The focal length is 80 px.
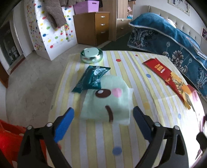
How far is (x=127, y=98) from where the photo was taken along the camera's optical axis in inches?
5.19

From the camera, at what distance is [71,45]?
118.5 centimetres

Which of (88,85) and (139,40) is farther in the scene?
(139,40)

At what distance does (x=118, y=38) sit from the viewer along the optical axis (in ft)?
4.298

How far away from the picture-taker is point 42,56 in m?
1.112

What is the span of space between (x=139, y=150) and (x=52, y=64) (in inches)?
49.10

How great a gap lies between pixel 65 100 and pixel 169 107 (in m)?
0.227

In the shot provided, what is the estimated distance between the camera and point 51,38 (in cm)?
79.9

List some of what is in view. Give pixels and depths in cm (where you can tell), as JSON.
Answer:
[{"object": "blue blanket", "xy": [168, 39]}, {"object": "dark teal snack wrapper", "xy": [92, 78], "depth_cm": 14.7}, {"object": "striped table", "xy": [159, 107], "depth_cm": 13.1}, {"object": "wooden drawer cabinet", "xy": [94, 27], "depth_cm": 89.9}, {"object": "round green tin", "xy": [91, 55], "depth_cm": 20.5}]

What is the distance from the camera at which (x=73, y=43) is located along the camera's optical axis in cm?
119.4

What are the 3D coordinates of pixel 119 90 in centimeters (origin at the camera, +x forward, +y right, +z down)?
(14.0, 2.9, 0.5)

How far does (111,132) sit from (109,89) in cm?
7.6

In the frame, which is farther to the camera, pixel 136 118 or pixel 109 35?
pixel 109 35

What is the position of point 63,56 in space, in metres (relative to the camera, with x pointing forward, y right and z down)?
(1.059, -0.613, -0.486)

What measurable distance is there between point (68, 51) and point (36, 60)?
2.377ft

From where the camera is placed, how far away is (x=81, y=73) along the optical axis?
0.193 m

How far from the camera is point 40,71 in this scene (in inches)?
34.57

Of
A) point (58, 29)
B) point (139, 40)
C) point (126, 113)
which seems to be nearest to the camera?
point (126, 113)
